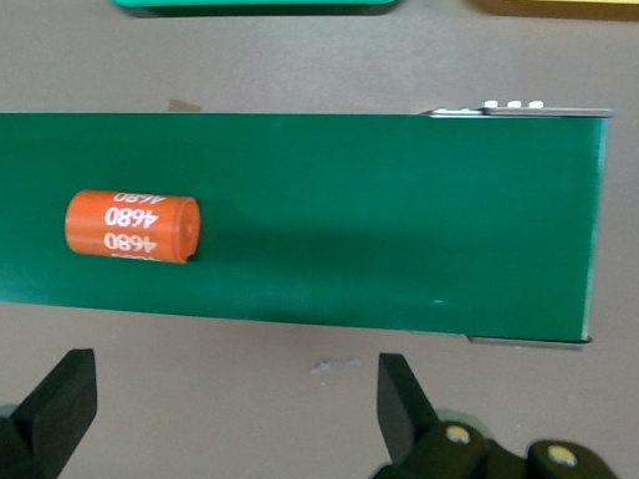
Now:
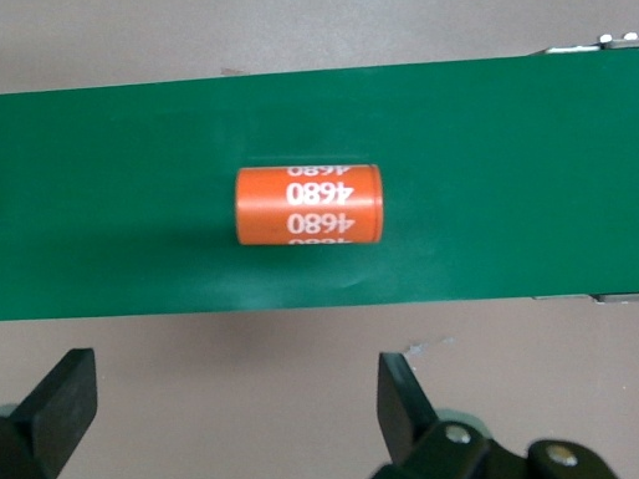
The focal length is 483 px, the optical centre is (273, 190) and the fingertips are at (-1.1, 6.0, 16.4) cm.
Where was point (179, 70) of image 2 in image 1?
[134, 98]
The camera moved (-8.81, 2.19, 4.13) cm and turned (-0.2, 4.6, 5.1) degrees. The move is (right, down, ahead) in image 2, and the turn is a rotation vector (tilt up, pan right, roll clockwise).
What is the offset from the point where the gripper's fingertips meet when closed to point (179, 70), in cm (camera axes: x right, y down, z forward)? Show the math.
Same point in image 1: (134, 98)
Lens distortion: small
With the camera's turn undone = (134, 98) rotated by (0.2, -4.6, -5.1) degrees = (83, 109)
Parallax in x = 83 - 179 = -96 px
Pixels from centre = 83 - 273 = -190 px
Depth = (focal length × move right - pixels from centre × move ahead) / parallax = (483 × (-8.81) - (-190) × 4.13) / (-96) = (-4255.23 - (-784.7)) / (-96) = -3470.53 / (-96) = 36.2 cm
Right of the camera = (x - centre x) × depth / focal length = (179 - 273) × 36.2 / 483 = -7.0 cm
Down from the camera = (y - centre y) × depth / focal length = (70 - 190) × 36.2 / 483 = -9.0 cm
From the fingertips = (right, down, depth) - fingertips = (-7.0, -9.0, 36.2) - (-1.1, 6.0, 16.4) = (-5.9, -15.0, 19.8) cm
Is that point where the fingertips would close? no
